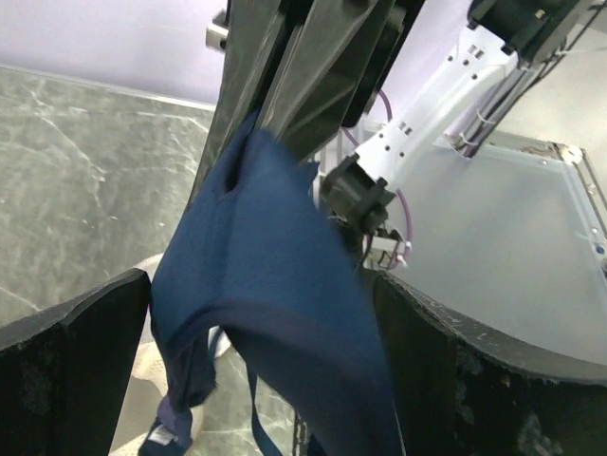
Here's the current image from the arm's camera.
**Question:** Distance from the end of the fingers to the fabric seen at (x=255, y=277), please.
[A] 9 centimeters
[B] 3 centimeters
[C] 1 centimeter
[D] 5 centimeters
**Answer:** D

